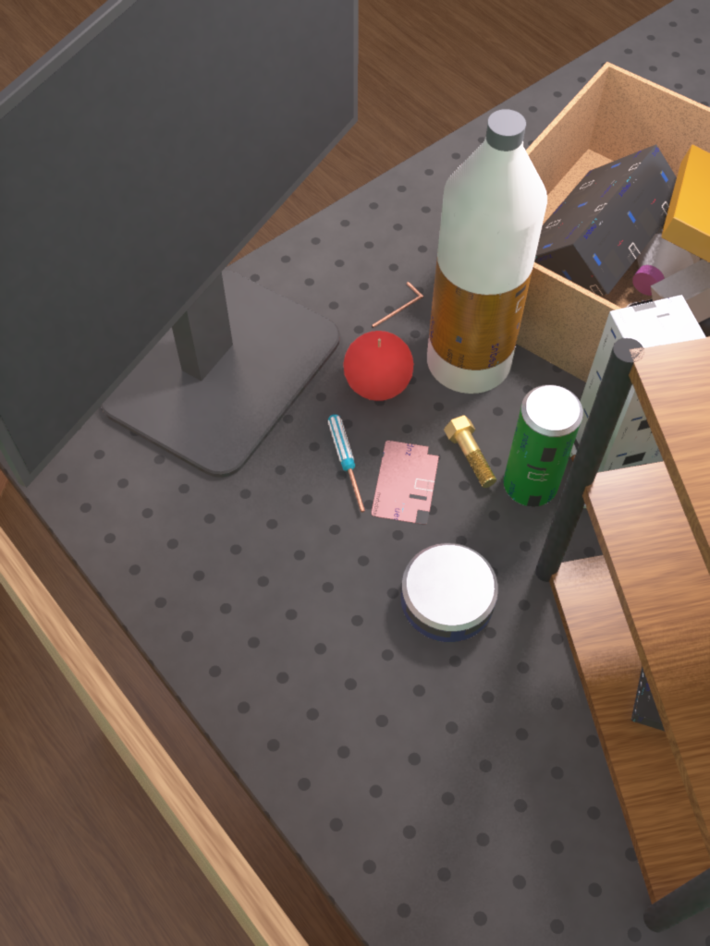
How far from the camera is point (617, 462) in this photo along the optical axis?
0.999 m

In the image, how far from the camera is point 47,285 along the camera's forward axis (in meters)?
0.761

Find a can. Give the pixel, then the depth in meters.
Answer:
[448,592], 0.932 meters

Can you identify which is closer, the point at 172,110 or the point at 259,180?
the point at 172,110

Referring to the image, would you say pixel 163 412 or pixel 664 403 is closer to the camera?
pixel 664 403

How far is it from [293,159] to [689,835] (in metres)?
0.688

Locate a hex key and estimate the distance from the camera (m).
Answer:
(402, 308), 1.134 m

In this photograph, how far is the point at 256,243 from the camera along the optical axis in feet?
7.995

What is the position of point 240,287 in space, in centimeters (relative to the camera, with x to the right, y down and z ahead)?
(-12.3, -19.9, 113.9)

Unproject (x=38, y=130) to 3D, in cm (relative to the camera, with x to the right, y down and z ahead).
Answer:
(-20.2, -21.8, 67.6)

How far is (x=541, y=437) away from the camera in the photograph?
90.8cm

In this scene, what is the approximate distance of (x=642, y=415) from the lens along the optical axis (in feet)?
3.058

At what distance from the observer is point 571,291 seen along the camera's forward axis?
3.289 feet

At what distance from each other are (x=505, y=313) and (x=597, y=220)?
6.31 inches

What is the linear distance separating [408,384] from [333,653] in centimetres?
30.0

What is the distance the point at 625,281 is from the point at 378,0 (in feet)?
6.725

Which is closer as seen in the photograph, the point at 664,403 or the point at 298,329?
the point at 664,403

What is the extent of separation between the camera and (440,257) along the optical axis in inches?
37.55

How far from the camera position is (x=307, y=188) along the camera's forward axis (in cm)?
252.5
